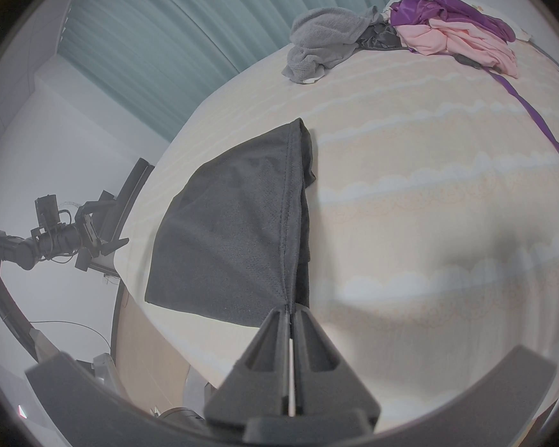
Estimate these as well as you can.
Input: Does the camera see point 207,150 at a greater distance than point 261,130? (Y/N)
Output: Y
Input: Please tell me the depth of point 302,73 as seen from the camera.
Output: 242 millimeters
Input: Guess how far point 147,318 is from the lens.
Output: 238 millimeters
Input: nearer the camera? point 364,328 or point 202,111
Output: point 364,328
Input: Judging from the image, how far is point 419,136 from point 202,111?
Output: 1111 millimeters
Input: What's the as-the-crow-flies distance from point 302,73 to point 147,318?
Output: 545 millimeters
